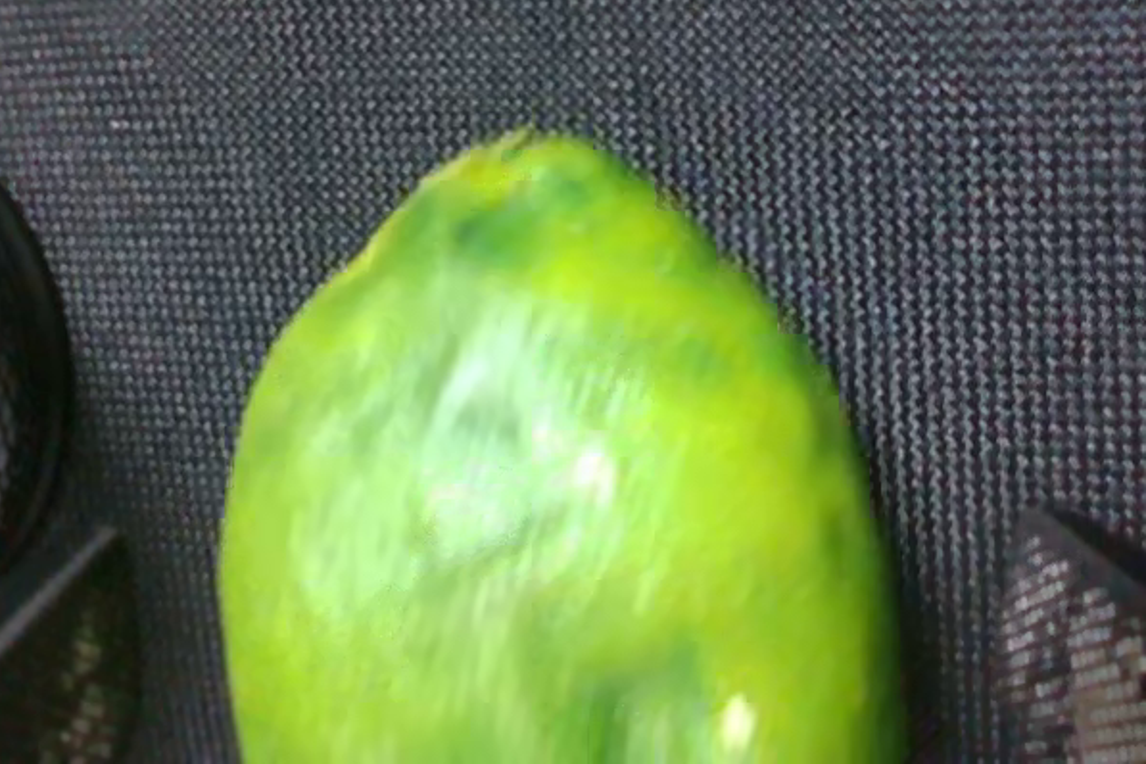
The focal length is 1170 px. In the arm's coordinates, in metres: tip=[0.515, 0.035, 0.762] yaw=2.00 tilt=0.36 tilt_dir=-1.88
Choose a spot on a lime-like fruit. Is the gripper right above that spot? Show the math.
Lime-like fruit: at (551, 478)
Going straight down, the gripper lands at: (559, 596)
Gap right in the picture: about 0.005 m
Gap up in the picture: about 0.021 m
Picture right, in the arm's axes = (cos(yaw), sin(yaw)) = (cos(2.00), sin(2.00)) = (-0.416, 0.909)
Picture up, in the arm's axes = (-sin(yaw), cos(yaw)) = (-0.909, -0.416)
Move = gap right * picture right + gap up * picture up = 0.005 * (-0.416, 0.909) + 0.021 * (-0.909, -0.416) = (-0.021, -0.004) m
New position = tip + move = (0.515, 0.035) + (-0.021, -0.004) = (0.494, 0.031) m
Distance to move = sqrt((-0.021)^2 + (-0.004)^2) = 0.021 m
Lined up (within 0.02 m)? 0.021 >= 0.02, so no
